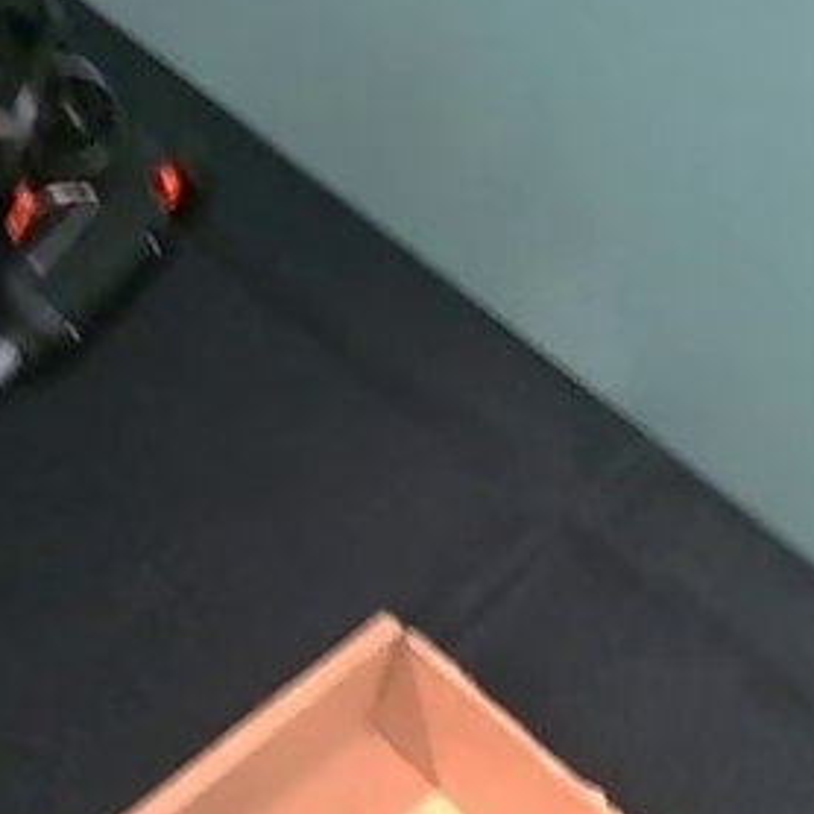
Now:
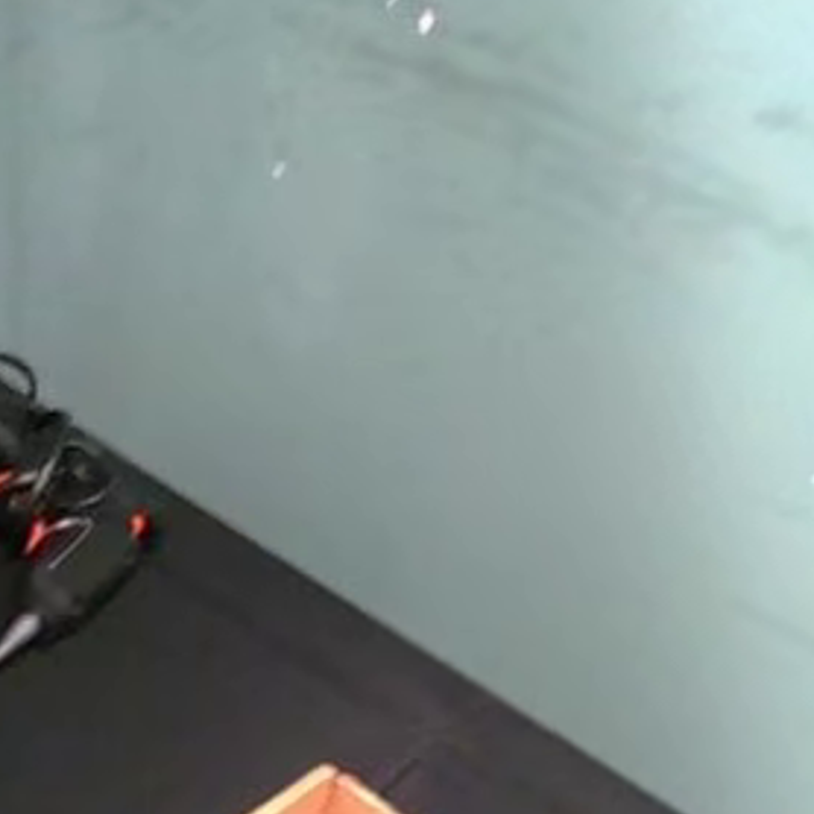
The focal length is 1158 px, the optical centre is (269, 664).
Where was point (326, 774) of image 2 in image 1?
[389, 632]
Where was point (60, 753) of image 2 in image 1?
[41, 553]
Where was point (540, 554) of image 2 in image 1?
[746, 179]
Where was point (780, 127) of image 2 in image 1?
out of view
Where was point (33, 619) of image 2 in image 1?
[9, 348]
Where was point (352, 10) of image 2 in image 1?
out of view
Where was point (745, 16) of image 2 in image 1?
out of view
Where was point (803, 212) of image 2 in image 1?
out of view
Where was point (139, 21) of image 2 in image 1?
out of view
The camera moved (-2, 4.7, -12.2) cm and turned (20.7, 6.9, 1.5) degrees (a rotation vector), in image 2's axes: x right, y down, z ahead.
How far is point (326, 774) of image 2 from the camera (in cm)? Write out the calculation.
In image 1: (389, 632)
Lens distortion: small
Without the rotation = (389, 632) rotated by (-20.7, -6.9, -1.5) degrees = (255, 1063)
Disparity in y = 1063 - 774 = 289 px
Pixels from centre = 1063 - 664 = 399 px
Depth = (focal length * move down - pixels from centre * move ahead) / disparity = (1158 * 4.7 - 399 * (-12.2)) / 289 = (5442.6 - (-4867.8)) / 289 = 10310.4 / 289 = 35.7 cm
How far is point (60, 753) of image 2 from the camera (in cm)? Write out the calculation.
In image 1: (41, 553)
Lens distortion: small
Without the rotation = (41, 553) rotated by (-20.7, -6.9, -1.5) degrees = (-117, 992)
Disparity in y = 992 - 753 = 239 px
Pixels from centre = 992 - 664 = 328 px
Depth = (focal length * move down - pixels from centre * move ahead) / disparity = (1158 * 4.7 - 328 * (-12.2)) / 239 = (5442.6 - (-4001.6)) / 239 = 9444.2 / 239 = 39.5 cm
